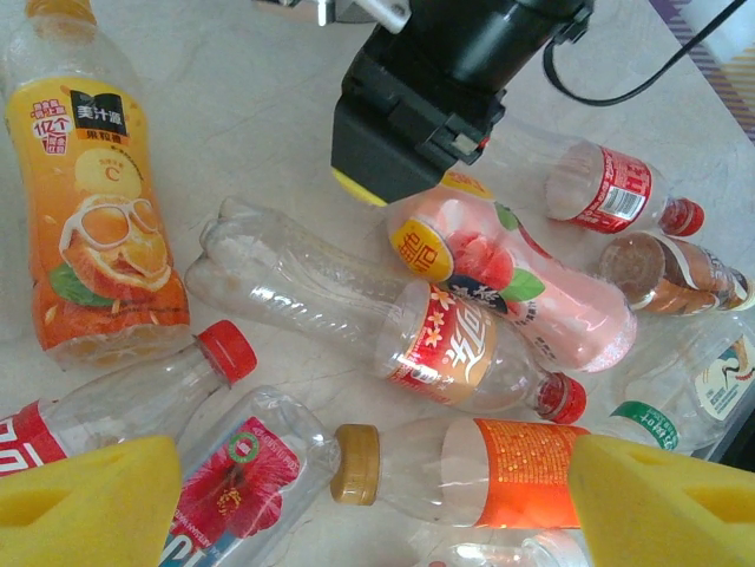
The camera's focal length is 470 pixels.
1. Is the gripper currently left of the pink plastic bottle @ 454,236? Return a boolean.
True
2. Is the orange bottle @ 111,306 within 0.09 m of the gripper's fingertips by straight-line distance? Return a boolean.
False
